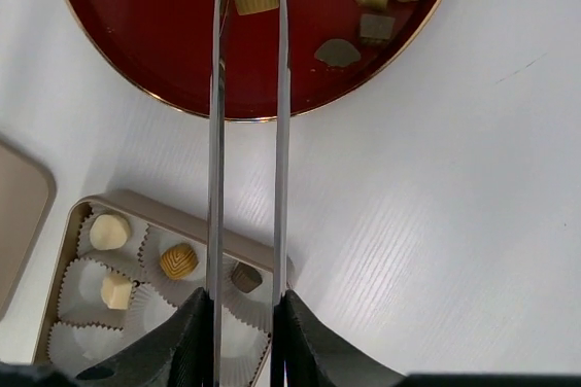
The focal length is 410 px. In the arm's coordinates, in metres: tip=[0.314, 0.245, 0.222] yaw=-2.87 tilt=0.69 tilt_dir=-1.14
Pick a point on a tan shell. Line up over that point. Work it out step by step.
Tan shell: pixel (179, 261)
Where the gripper would land: (281, 222)
Error right in the picture: about -0.085 m
Error up in the picture: about -0.033 m
Picture right, in the arm's axes = (cos(yaw), sin(yaw)) = (cos(-2.87), sin(-2.87)) = (-0.963, -0.268)
Picture up, in the arm's axes = (-sin(yaw), cos(yaw)) = (0.268, -0.963)
Move = error right * picture right + error up * picture up = -0.085 * (-0.963, -0.268) + (-0.033) * (0.268, -0.963) = (0.073, 0.055) m
New position = tip + move = (0.314, 0.245) + (0.073, 0.055) = (0.387, 0.300) m
Distance to move = sqrt(0.073^2 + 0.055^2) = 0.091 m
Lined up already (within 0.02 m)? 0.091 >= 0.02, so no
